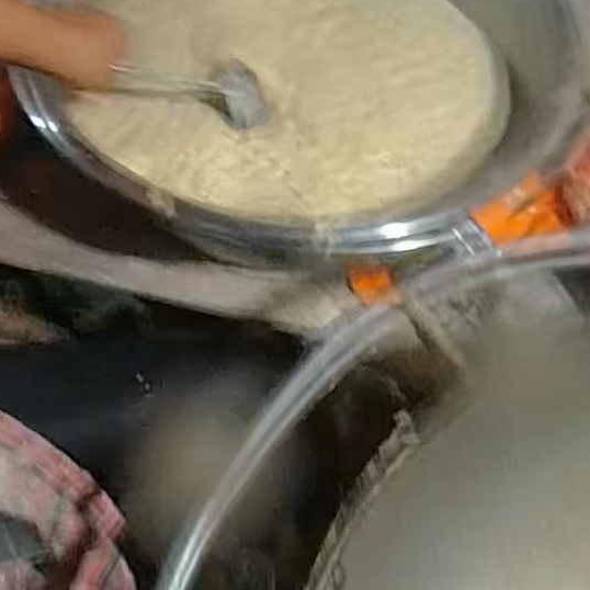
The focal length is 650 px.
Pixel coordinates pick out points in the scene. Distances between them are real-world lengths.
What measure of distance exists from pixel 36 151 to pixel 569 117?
55.0cm

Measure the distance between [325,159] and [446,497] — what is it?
16.34 inches

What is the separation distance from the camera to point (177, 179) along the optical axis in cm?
68.1

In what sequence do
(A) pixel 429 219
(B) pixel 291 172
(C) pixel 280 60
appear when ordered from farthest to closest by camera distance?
(C) pixel 280 60 > (B) pixel 291 172 > (A) pixel 429 219

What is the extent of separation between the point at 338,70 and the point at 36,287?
437 millimetres

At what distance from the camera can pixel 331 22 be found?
0.850 m

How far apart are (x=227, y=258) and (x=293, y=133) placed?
0.512 ft

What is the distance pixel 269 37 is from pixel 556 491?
62.5 cm

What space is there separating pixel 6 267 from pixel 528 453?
1.978 ft

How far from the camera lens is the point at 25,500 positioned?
1.587 ft

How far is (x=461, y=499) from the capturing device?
0.413m

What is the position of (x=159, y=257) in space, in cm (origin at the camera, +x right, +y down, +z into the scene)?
(-15.7, -4.3, 75.4)

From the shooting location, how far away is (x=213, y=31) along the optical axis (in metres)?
0.807

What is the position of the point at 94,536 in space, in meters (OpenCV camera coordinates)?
(-0.170, 0.206, 0.537)

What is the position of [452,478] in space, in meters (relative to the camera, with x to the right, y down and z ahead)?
(0.102, 0.120, 0.420)

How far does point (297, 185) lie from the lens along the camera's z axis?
0.694 m

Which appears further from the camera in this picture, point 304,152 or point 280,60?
point 280,60

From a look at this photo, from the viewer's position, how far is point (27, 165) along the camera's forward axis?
712mm

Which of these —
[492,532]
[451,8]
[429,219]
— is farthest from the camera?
[451,8]

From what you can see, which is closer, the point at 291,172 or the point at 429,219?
the point at 429,219

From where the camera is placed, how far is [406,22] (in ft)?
2.821

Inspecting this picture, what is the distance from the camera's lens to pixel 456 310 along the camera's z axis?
0.740m

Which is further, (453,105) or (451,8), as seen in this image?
(451,8)
